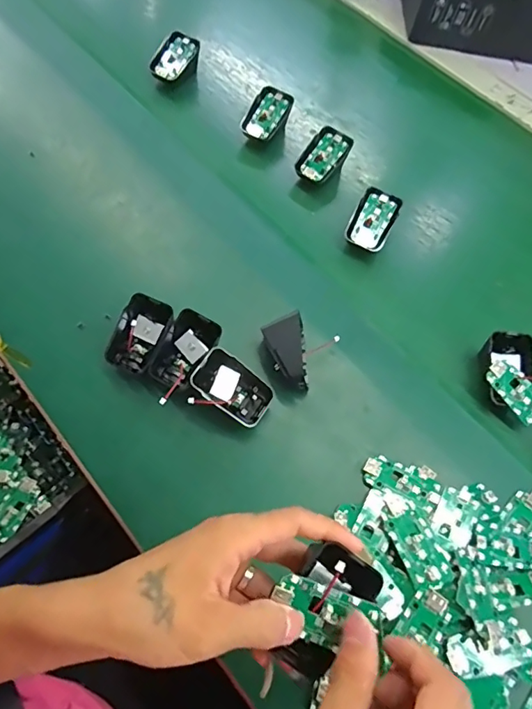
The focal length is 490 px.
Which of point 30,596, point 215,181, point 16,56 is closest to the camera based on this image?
point 30,596

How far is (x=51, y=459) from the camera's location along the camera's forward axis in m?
0.528

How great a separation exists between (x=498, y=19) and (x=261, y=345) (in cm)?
61.7

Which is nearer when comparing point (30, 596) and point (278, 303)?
point (30, 596)

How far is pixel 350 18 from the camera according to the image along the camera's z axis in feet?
2.594

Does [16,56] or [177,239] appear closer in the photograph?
[177,239]

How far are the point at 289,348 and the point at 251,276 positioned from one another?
0.118 meters

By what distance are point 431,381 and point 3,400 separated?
1.509 ft

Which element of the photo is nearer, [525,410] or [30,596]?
[30,596]

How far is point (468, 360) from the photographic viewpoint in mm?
498

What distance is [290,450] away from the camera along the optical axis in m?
0.445

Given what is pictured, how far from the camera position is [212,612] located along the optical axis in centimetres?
24.5

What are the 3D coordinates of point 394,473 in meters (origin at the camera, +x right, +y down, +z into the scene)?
(0.111, 0.103, 0.426)

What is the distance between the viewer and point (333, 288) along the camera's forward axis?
0.527m

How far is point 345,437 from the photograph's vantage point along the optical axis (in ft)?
1.466

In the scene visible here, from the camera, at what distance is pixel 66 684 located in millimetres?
478

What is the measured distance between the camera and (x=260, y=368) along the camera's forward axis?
470mm

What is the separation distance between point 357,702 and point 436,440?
24.7 centimetres

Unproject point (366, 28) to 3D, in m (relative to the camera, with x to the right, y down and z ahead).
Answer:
(0.160, -0.516, 0.782)

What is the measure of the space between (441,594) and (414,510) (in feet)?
0.203

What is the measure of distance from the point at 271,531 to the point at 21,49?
0.745 metres

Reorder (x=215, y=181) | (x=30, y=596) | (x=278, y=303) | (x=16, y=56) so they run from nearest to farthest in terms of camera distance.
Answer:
(x=30, y=596)
(x=278, y=303)
(x=215, y=181)
(x=16, y=56)

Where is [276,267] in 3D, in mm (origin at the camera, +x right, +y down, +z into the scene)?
(11, -93, 531)
